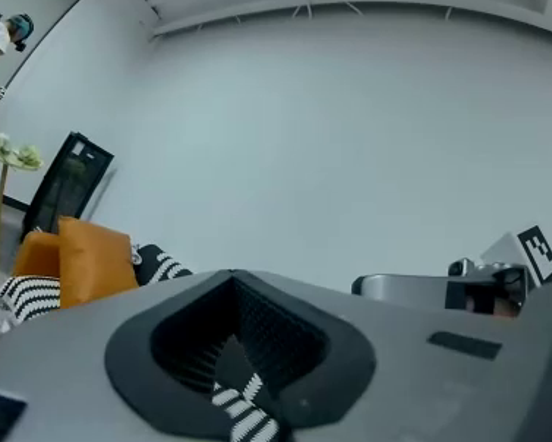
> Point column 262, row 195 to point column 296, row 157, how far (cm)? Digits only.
25.8
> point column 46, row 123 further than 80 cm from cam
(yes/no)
yes
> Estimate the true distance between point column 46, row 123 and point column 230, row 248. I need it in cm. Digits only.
226.0
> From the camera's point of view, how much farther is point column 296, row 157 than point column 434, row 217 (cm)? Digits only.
23.4
